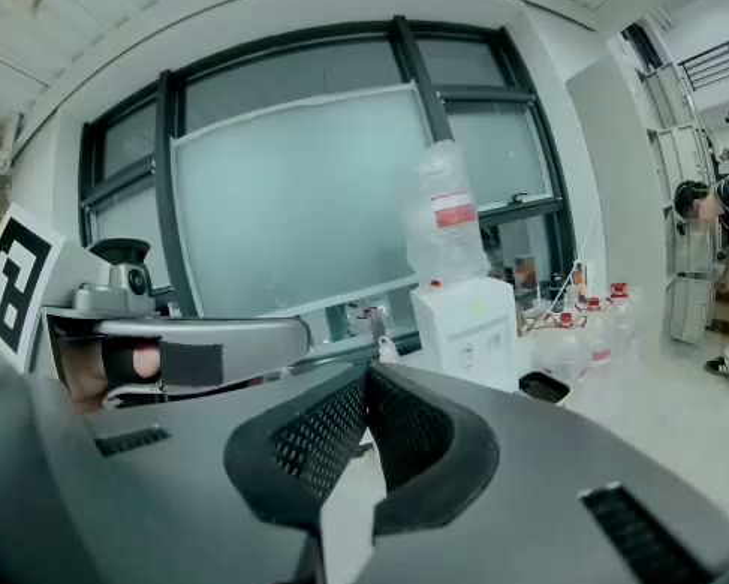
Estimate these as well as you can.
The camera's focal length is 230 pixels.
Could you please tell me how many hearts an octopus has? An octopus has three hearts.
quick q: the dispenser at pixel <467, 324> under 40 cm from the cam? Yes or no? No
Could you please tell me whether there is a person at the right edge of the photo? Yes, a person is partly visible at the right edge.
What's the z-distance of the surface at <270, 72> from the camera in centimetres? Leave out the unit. 101.0
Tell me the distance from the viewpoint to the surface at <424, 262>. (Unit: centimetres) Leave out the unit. 74.4
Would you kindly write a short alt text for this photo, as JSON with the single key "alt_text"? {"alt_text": "Wide-angle view past a dark gripper in a white-walled room"}
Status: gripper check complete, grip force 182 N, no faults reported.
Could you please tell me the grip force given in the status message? 182 N
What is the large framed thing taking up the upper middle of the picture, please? It is a large window with dark frames and frosted-looking panes.
